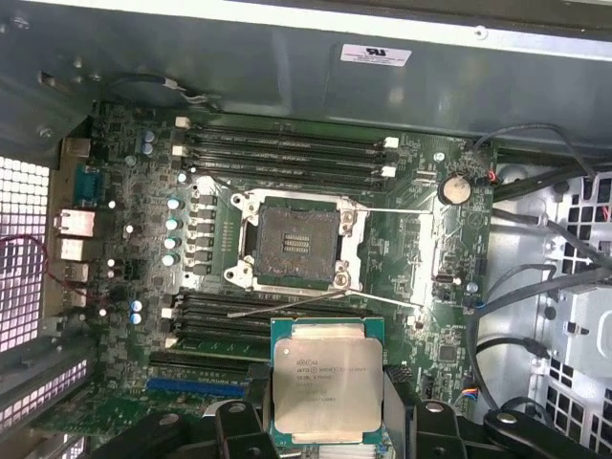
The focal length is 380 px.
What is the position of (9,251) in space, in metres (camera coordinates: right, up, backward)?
(-0.172, -0.010, -0.216)

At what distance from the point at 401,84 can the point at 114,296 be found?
243mm

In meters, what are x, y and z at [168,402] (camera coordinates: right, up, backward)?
(-0.094, -0.116, -0.258)

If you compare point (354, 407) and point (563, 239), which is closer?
point (354, 407)

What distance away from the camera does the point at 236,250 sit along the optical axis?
0.933 feet

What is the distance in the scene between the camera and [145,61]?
0.676 ft

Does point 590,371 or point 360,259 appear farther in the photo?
point 360,259

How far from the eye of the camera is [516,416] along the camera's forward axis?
0.102 metres

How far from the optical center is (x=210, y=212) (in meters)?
0.278

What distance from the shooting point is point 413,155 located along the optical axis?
0.933ft

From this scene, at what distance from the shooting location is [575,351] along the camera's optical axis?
0.205 m

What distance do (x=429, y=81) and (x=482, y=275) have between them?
0.522 feet

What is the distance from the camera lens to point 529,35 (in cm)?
13.4

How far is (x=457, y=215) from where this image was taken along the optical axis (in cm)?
28.6

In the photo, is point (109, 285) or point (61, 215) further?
point (109, 285)

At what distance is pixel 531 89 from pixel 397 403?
0.167 meters

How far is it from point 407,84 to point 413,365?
0.203 meters
